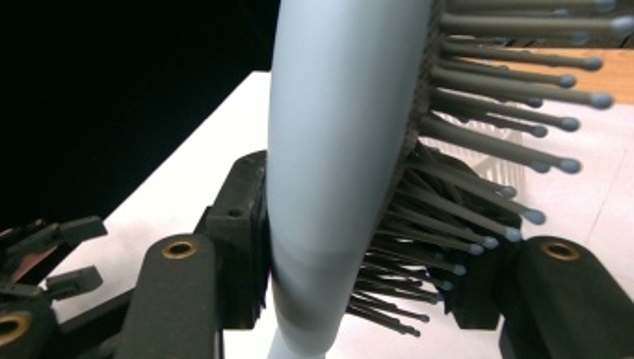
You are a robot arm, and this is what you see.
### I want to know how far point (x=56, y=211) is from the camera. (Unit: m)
About 1.00 meters from the camera.

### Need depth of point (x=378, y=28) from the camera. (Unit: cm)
That's 5 centimeters.

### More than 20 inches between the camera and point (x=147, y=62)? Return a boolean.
True

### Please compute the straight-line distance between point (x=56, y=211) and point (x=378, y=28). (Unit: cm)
116 centimeters or so.

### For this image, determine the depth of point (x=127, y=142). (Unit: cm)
Its depth is about 111 centimeters.

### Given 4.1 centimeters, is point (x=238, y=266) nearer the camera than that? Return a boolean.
False

